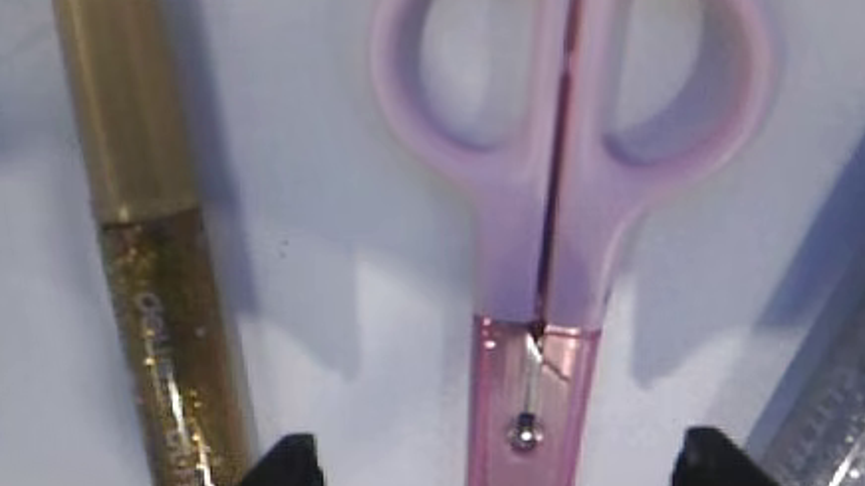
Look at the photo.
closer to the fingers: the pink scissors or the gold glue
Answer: The pink scissors.
